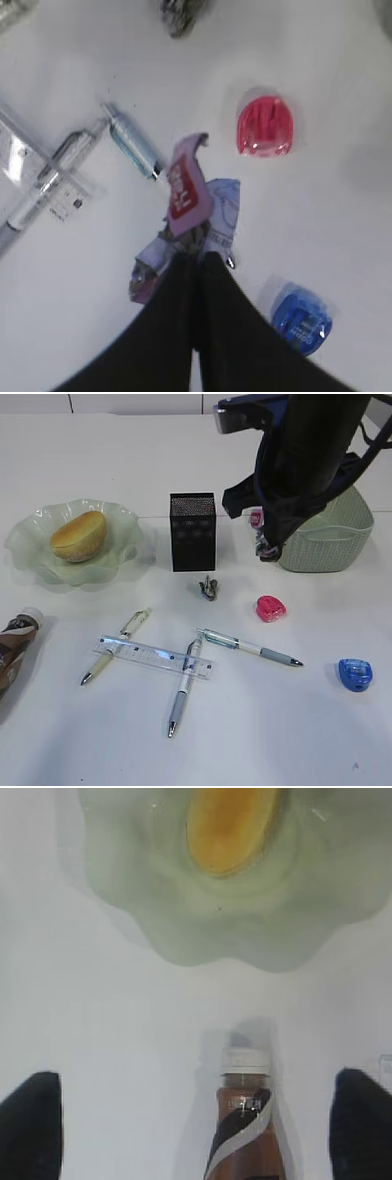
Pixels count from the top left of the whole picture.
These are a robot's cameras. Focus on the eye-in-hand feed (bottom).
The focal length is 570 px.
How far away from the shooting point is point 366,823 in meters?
0.393

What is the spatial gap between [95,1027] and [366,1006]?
196 millimetres

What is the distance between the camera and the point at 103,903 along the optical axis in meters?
0.432

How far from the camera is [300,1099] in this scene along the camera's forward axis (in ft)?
1.343

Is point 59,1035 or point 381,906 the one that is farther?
point 59,1035

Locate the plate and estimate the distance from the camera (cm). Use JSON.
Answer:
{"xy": [151, 876], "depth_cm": 42.0}

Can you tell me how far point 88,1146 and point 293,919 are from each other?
217 millimetres

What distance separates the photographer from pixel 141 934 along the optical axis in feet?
1.402

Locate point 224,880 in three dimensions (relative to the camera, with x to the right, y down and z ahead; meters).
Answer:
(0.022, -0.077, 0.422)

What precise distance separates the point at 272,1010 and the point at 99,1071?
0.133 meters

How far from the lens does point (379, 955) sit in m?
0.419

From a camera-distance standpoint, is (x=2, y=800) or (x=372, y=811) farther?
(x=2, y=800)

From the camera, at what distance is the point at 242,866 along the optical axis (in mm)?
382

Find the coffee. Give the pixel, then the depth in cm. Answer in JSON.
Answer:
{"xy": [245, 1167], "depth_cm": 35.8}

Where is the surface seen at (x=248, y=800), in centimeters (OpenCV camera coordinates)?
(3.4, -11.9, 36.7)

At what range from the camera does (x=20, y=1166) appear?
95 mm

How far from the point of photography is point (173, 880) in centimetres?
42.7

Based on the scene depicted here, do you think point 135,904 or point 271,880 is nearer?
point 135,904

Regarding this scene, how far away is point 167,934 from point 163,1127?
13.8 cm
